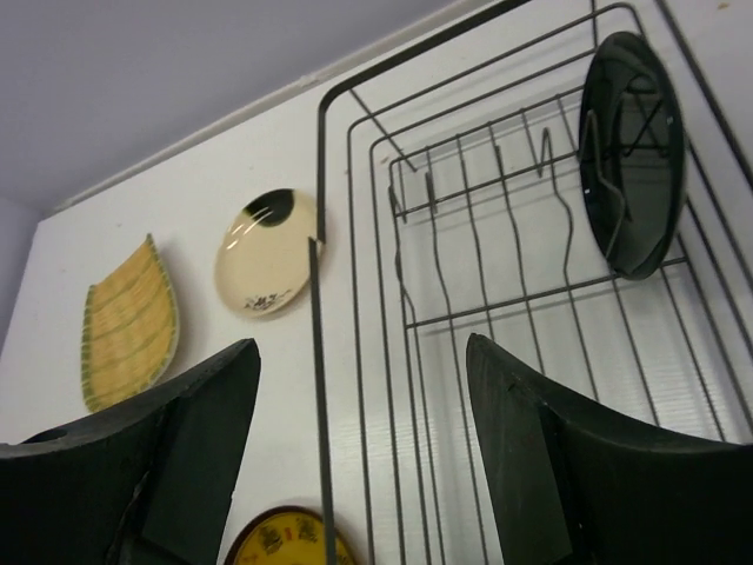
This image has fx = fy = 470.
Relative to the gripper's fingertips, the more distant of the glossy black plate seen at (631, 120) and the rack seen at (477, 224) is the rack.
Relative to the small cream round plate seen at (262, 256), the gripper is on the right.
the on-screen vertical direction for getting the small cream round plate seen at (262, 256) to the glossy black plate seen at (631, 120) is up
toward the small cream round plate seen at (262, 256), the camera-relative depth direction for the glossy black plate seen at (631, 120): farther
